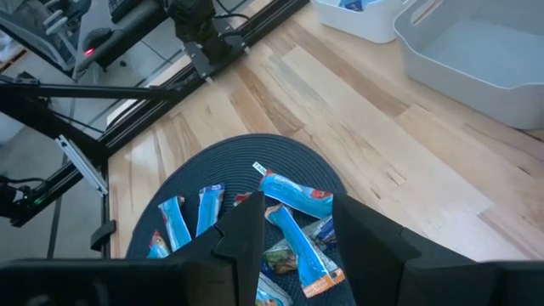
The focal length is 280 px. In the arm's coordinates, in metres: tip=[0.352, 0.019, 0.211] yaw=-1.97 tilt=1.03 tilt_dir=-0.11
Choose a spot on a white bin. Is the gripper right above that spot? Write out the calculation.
White bin: at (367, 24)
Going straight down, the gripper lands at: (378, 288)
Gap right in the picture ≈ 0.066 m, ignoring height (the point only appears left of the landing spot because of the viewpoint)
Gap up in the picture ≈ 0.368 m
Picture right, in the arm's axes = (cos(yaw), sin(yaw)) = (cos(-1.97), sin(-1.97)) = (-0.389, -0.921)
Picture up, in the arm's axes = (-sin(yaw), cos(yaw)) = (0.921, -0.389)
Move = gap right × picture right + gap up × picture up = 0.066 × (-0.389, -0.921) + 0.368 × (0.921, -0.389) = (0.313, -0.204) m
Target = tip + move = (0.352, 0.019) + (0.313, -0.204) = (0.665, -0.185) m
Length of the move = √(0.313² + (-0.204)²) = 0.374 m
Lined up (within 0.02 m)? 0.374 ≥ 0.02, so no
